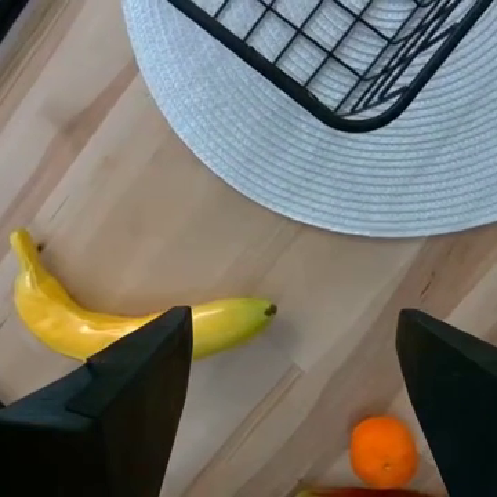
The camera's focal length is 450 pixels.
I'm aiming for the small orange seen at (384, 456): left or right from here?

right

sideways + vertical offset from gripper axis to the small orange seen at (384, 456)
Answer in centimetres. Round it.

7 right, then 16 down

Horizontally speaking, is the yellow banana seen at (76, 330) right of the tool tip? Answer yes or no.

no

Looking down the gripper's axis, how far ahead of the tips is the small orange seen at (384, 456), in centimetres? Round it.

13

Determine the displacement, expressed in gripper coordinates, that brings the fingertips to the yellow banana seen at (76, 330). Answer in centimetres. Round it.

13 left, then 9 down, then 16 forward

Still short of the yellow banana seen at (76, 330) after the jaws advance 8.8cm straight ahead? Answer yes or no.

yes

